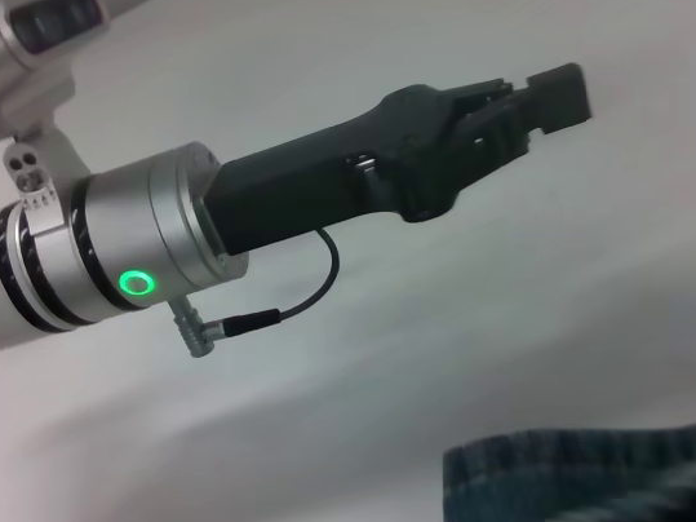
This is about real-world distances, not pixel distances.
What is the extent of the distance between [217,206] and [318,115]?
0.835 ft

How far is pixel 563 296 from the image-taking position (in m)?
0.374

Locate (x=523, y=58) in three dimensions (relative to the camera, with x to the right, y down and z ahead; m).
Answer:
(0.105, -0.121, 0.473)

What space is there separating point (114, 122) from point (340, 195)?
364 millimetres

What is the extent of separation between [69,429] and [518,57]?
0.336 metres

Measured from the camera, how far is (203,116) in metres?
0.543

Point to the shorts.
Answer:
(597, 505)

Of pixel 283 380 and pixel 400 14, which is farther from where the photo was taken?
pixel 400 14

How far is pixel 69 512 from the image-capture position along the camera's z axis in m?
0.398

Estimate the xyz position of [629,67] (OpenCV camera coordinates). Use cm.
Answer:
(15.7, -10.7, 44.1)

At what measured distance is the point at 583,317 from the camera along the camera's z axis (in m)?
0.364

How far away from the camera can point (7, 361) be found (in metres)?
0.472

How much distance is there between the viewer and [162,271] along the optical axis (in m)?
0.268

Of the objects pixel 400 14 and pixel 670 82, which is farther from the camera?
pixel 400 14

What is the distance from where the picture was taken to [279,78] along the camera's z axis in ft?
1.772

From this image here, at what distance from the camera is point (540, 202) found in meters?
0.409

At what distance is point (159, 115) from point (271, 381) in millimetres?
248

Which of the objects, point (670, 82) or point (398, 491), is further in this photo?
point (670, 82)
